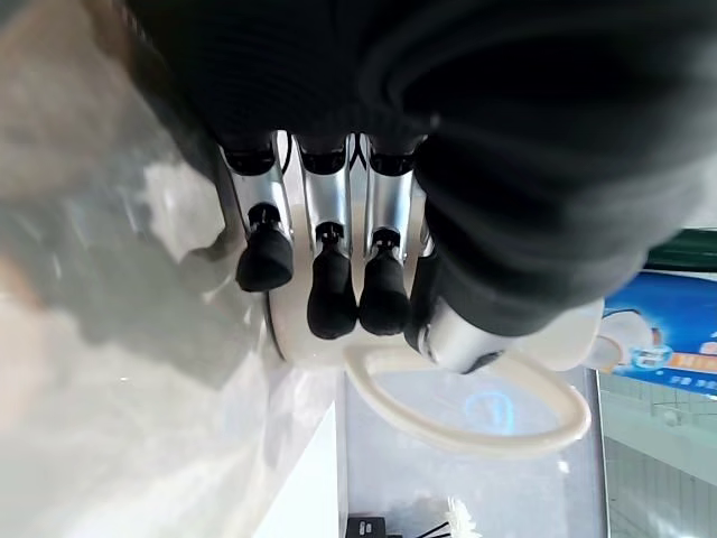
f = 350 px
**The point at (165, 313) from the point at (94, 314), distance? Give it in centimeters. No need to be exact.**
The distance is about 2 cm.

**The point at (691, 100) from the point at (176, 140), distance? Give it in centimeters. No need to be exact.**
The distance is about 10 cm.

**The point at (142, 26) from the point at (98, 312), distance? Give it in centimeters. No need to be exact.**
The distance is about 6 cm.

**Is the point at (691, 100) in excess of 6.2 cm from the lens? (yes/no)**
No

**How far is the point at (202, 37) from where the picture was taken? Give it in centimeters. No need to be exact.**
The depth is 6 cm.

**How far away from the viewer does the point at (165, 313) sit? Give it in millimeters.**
I'd estimate 90 mm.

